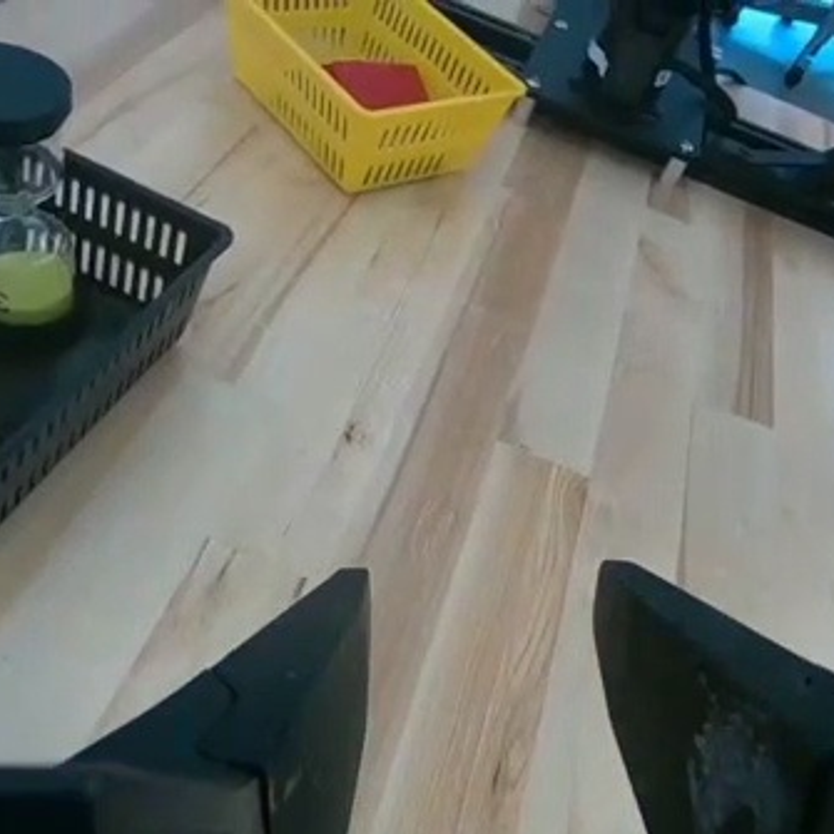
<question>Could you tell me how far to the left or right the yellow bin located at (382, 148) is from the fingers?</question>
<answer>Left 1.2 inches.</answer>
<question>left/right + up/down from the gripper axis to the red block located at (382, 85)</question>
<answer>Left 1.3 inches, up 3.8 inches.</answer>
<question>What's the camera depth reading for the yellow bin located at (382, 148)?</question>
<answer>About 16.2 inches.</answer>
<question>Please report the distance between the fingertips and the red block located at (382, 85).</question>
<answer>About 16.4 inches.</answer>
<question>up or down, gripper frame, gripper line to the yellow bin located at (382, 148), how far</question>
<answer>Up 2.5 inches.</answer>
